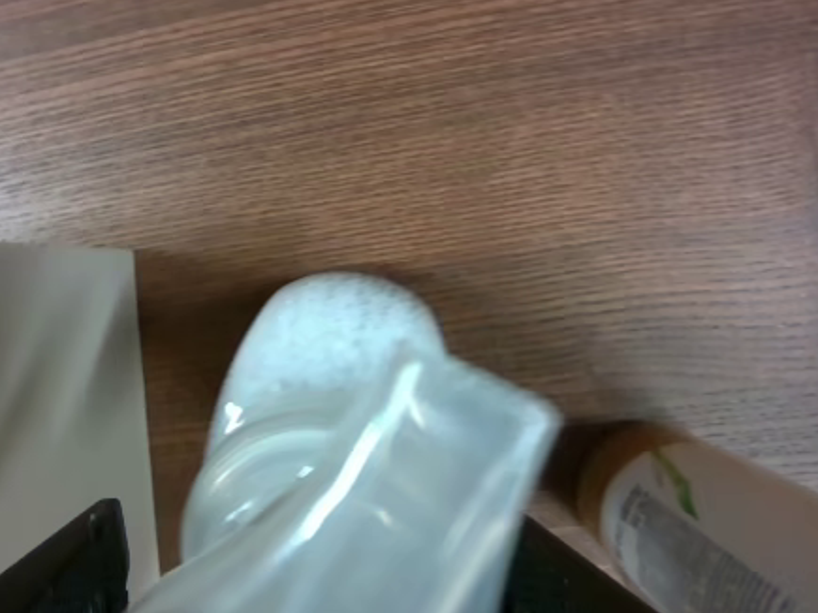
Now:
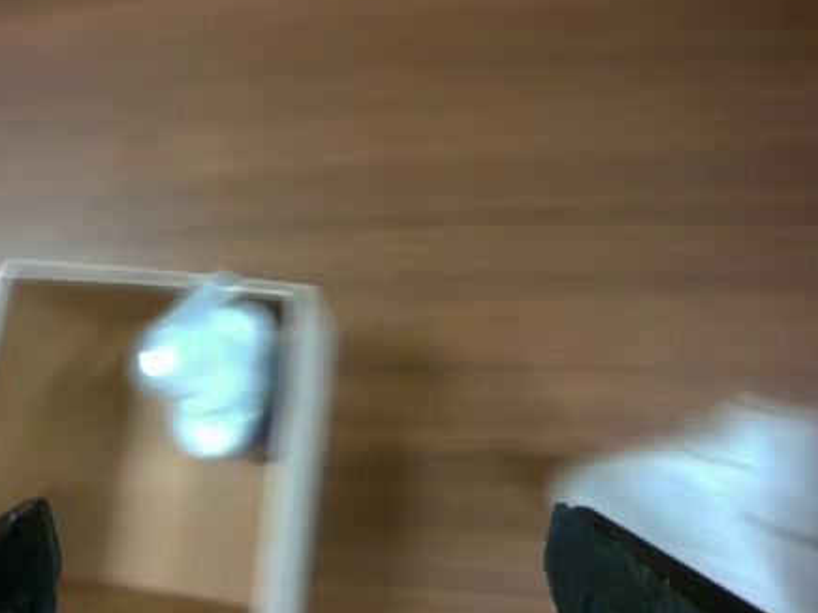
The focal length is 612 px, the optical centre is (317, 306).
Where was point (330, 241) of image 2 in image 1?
[92, 61]
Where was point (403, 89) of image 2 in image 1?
out of view
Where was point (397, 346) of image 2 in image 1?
[257, 258]
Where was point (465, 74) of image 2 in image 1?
out of view
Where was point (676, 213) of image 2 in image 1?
out of view
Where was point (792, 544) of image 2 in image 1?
out of view
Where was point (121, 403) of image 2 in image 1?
out of view
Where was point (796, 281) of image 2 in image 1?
out of view
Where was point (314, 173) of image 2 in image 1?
out of view
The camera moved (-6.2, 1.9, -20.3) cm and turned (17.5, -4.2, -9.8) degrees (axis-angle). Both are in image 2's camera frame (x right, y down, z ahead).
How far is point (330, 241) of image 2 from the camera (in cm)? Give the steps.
In image 1: (92, 61)
Lens distortion: small
With the camera's turn undone = (92, 61) rotated by (-17.5, 4.2, 9.8) degrees = (182, 235)
Shift in x = 182 - 330 = -148 px
Pixels from centre = 182 - 317 = -135 px
Depth = (focal length · move right - pixels from centre · move ahead) / shift = (612 · (-6.2) - (-135) · (-20.3)) / (-148) = (-3794.4 - 2740.5) / (-148) = -6534.9 / (-148) = 44.2 cm
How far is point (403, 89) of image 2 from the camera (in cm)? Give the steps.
In image 1: out of view, so can't triangulate
Depth ≈ 46.2 cm
